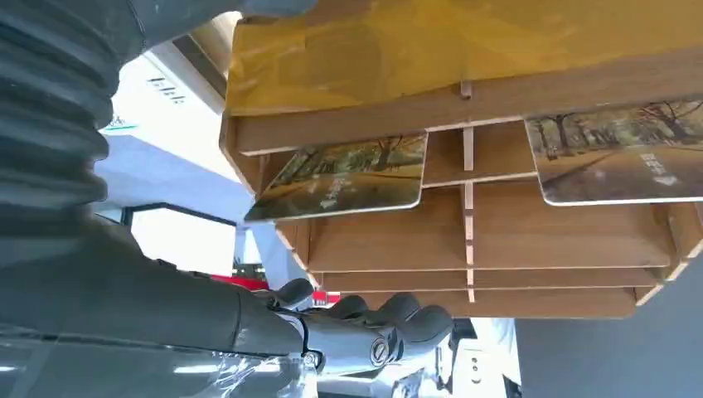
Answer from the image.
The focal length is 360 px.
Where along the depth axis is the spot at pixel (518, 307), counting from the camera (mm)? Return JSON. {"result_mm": 237}
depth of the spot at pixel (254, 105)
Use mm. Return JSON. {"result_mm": 157}
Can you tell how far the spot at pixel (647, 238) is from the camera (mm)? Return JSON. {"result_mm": 190}
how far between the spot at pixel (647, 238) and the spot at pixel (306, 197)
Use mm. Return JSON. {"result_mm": 190}
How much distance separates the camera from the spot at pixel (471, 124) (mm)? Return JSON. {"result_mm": 128}
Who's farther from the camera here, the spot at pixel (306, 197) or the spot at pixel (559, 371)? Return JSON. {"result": "spot at pixel (559, 371)"}
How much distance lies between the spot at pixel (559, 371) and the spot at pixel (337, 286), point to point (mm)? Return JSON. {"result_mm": 190}
